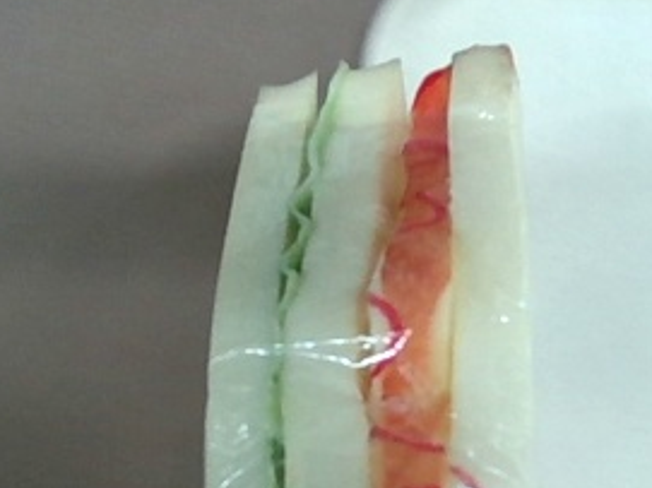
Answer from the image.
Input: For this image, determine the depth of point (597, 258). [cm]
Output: Approximately 26.6 cm.
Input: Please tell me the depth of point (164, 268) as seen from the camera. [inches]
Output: The depth is 11.5 in.
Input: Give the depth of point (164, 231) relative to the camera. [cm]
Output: Depth: 28.9 cm.
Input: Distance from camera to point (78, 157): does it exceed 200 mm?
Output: Yes.
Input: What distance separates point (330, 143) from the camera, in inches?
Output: Its depth is about 5.7 in.
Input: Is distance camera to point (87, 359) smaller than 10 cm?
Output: No.
